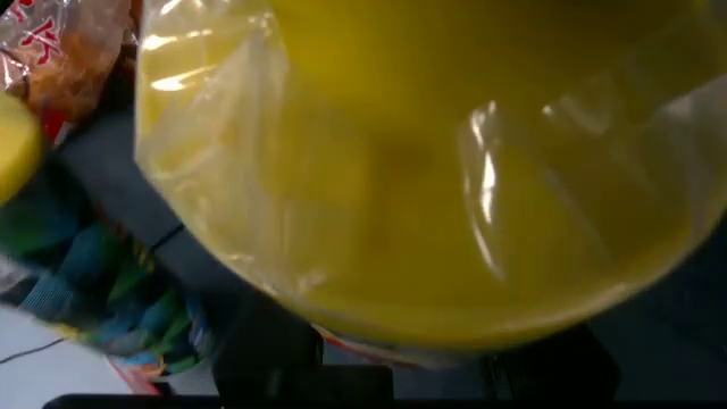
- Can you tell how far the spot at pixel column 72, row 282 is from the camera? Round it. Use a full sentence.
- The camera is separated from the spot at pixel column 72, row 282 by 6 in.
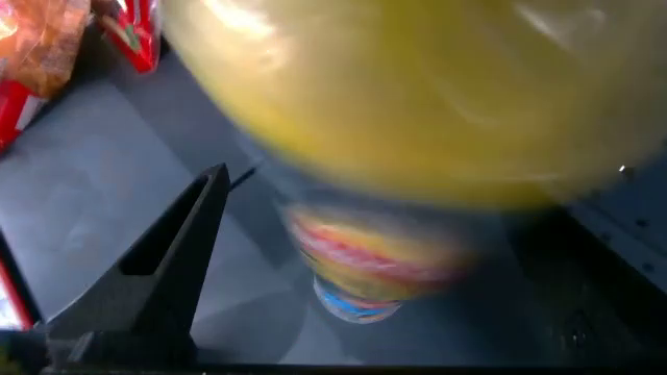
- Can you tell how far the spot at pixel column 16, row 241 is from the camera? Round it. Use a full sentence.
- The camera is separated from the spot at pixel column 16, row 241 by 10 in.
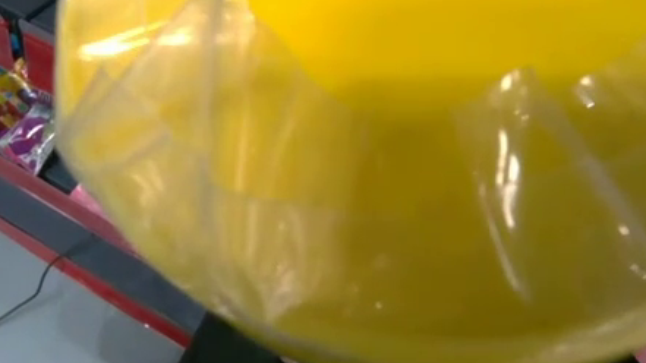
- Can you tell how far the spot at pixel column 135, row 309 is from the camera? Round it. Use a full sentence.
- The camera is separated from the spot at pixel column 135, row 309 by 43 in.
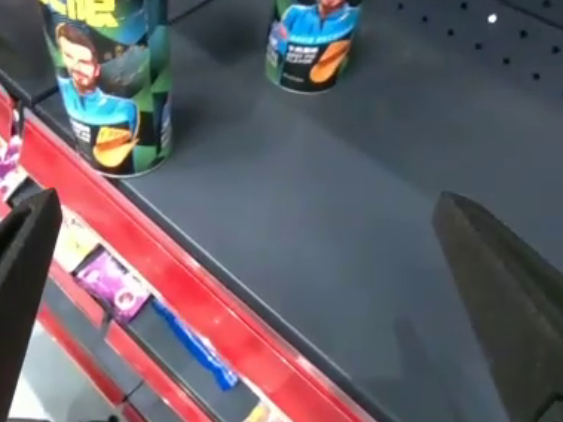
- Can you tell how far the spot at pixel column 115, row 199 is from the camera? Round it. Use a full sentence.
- The camera is separated from the spot at pixel column 115, row 199 by 12 in.
